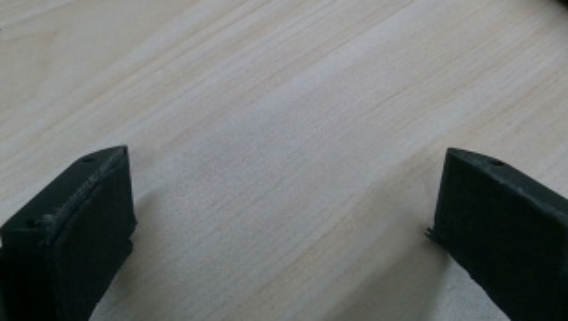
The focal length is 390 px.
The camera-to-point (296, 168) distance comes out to 114 millimeters.
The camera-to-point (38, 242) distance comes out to 56 millimeters.
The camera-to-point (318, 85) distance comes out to 127 millimeters.
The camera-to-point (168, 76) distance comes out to 124 millimeters.
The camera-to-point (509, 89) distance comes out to 132 millimeters.
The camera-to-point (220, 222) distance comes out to 105 millimeters.
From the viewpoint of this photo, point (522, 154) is 122 millimeters away.
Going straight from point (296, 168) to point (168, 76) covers 52 millimeters.
